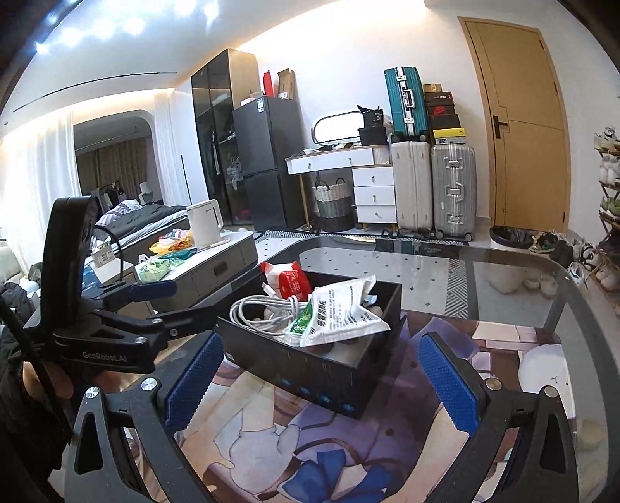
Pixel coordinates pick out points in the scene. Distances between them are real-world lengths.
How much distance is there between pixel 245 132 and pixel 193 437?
261.7cm

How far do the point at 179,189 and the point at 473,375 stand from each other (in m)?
3.972

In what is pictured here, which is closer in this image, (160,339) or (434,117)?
(160,339)

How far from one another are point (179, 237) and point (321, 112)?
6.226ft

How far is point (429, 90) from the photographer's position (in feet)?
4.532

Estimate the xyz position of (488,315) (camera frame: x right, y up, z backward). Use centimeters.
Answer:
(23.8, -6.7, -27.3)

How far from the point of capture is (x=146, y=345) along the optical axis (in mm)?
92

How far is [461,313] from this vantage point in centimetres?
30.3

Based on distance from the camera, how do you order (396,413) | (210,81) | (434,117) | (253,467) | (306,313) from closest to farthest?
(253,467) < (396,413) < (306,313) < (434,117) < (210,81)

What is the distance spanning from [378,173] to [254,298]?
1.758 m

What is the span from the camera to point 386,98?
1641 mm

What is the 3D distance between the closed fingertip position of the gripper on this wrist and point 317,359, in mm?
42

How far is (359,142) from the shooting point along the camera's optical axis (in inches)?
71.22

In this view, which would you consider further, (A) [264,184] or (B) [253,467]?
(A) [264,184]

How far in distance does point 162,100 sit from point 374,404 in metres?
4.321

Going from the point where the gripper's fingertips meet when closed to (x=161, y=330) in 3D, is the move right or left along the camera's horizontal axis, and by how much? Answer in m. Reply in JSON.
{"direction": "left", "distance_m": 0.096}

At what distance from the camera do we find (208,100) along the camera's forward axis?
2.215 meters

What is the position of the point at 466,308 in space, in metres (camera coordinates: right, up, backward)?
(0.219, -0.060, -0.308)

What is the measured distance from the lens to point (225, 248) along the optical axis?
101.7 cm

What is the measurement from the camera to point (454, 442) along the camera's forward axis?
0.426 ft

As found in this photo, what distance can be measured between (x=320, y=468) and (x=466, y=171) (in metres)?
1.795

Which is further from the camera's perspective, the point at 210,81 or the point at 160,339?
the point at 210,81

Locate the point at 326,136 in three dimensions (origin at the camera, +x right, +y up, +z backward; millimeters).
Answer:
(55, 1338, -2159)

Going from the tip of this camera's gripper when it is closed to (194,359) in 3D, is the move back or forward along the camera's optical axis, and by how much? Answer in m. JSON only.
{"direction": "back", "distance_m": 0.053}

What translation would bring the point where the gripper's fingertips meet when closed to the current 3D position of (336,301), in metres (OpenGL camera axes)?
(0.013, 0.007, -0.080)

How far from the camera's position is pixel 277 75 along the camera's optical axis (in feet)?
6.754

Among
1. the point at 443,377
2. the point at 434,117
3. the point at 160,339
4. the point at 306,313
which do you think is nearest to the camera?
the point at 443,377
